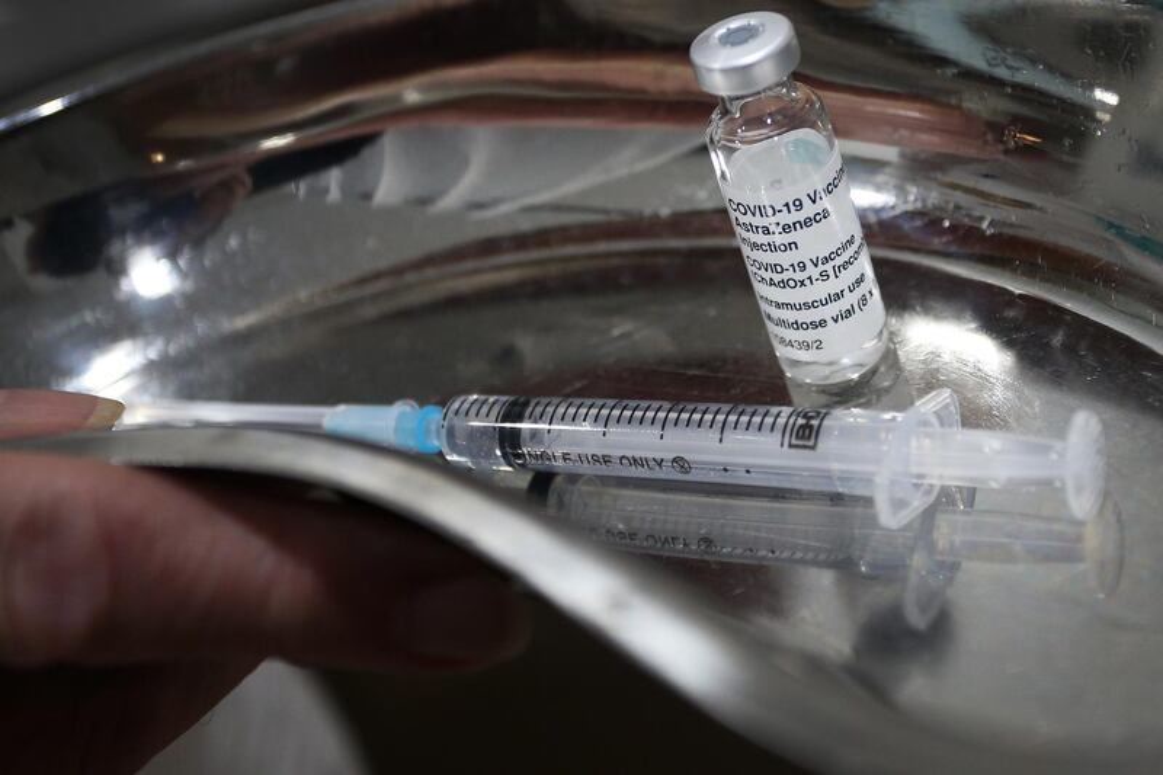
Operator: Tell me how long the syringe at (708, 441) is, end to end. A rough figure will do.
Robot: ~136 mm
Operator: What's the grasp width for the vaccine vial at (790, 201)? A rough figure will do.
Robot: ~17 mm
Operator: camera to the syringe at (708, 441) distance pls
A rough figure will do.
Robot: ~267 mm
